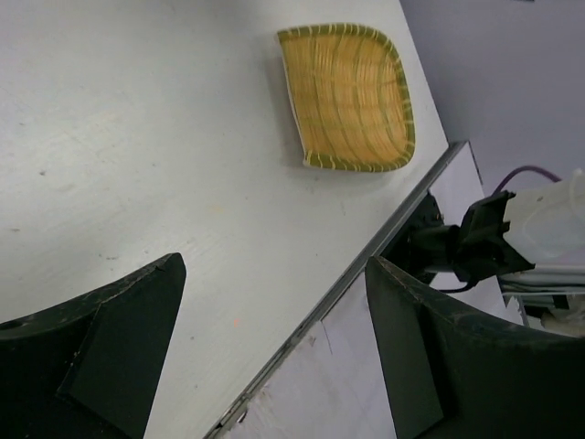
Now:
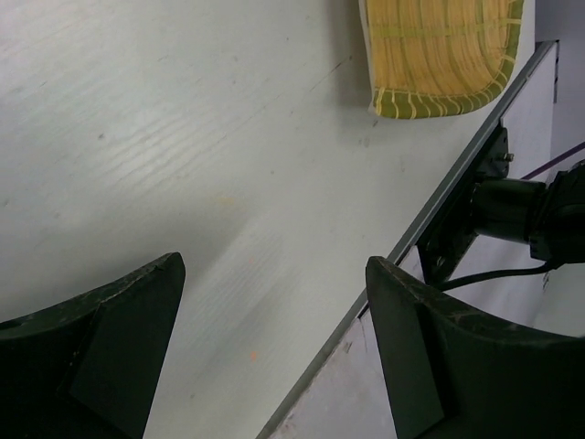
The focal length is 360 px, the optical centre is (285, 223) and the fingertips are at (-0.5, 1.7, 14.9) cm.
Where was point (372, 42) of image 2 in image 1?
[301, 127]
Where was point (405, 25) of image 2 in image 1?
[326, 120]
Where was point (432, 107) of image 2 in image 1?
[349, 165]
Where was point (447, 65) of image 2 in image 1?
[364, 145]
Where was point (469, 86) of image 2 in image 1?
[381, 158]
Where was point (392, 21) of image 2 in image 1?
[314, 117]
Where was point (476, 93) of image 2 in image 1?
[387, 162]
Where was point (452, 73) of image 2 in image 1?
[368, 150]
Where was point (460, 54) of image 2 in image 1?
[374, 140]
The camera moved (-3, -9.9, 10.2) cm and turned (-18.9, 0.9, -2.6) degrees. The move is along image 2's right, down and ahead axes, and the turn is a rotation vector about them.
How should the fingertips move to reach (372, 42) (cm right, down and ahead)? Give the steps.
In image 1: (301, 127)
Lens distortion: small
Corrected for the turn = (301, 127) rotated by (18.9, -0.9, 2.6) degrees = (305, -17)
Shift in x = 305 - 372 = -67 px
Pixels from centre = 305 - 285 = 20 px
Depth = (focal length · move right - pixels from centre · move ahead) / shift = (360 · (-3) - 20 · 10.2) / (-67) = (-1080 - 204) / (-67) = -1284 / (-67) = 19.2 cm
Right of the camera = (x - centre x) · depth / focal length = (372 - 285) · 19.2 / 360 = 4.6 cm
Down from the camera = (y - centre y) · depth / focal length = (42 - 223) · 19.2 / 360 = -9.7 cm
Offset = (right, down, depth) - fingertips = (4.6, -9.7, 19.2) - (-0.5, 1.7, 14.9) = (5.1, -11.4, 4.3) cm
Would the fingertips close on that exact spot? no
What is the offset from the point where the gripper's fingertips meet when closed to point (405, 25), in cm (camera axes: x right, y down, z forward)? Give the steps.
In image 1: (326, 120)
Lens distortion: small
Corrected for the turn = (326, 120) rotated by (18.9, -0.9, 2.6) degrees = (335, -25)
Shift in x = 335 - 405 = -70 px
Pixels from centre = 335 - 285 = 50 px
Depth = (focal length · move right - pixels from centre · move ahead) / shift = (360 · (-3) - 50 · 10.2) / (-70) = (-1080 - 510) / (-70) = -1590 / (-70) = 22.7 cm
Right of the camera = (x - centre x) · depth / focal length = (405 - 285) · 22.7 / 360 = 7.6 cm
Down from the camera = (y - centre y) · depth / focal length = (25 - 223) · 22.7 / 360 = -12.5 cm
Offset = (right, down, depth) - fingertips = (7.6, -12.5, 22.7) - (-0.5, 1.7, 14.9) = (8.1, -14.2, 7.8) cm
Would the fingertips close on that exact spot? no
